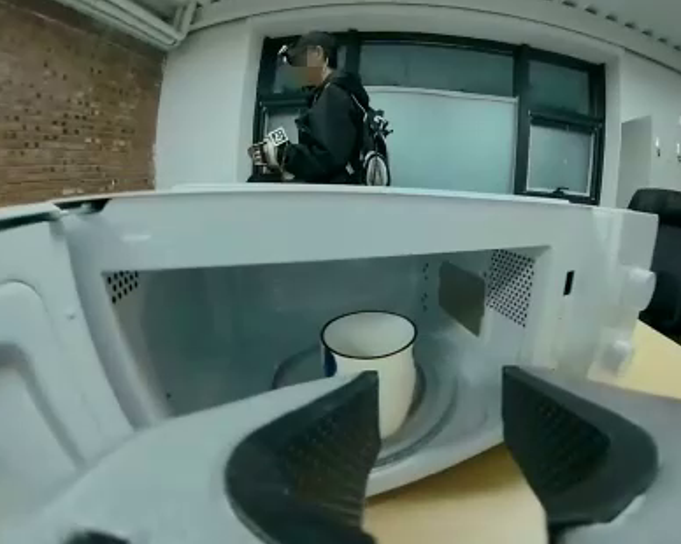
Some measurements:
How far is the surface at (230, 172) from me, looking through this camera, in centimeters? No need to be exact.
about 239 centimeters
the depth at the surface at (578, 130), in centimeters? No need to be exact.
about 162 centimeters
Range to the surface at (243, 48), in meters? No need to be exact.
about 2.02 meters
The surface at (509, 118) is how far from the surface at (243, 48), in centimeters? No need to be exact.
about 257 centimeters
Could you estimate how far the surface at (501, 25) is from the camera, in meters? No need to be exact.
about 1.37 meters
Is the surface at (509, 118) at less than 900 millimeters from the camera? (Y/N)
N
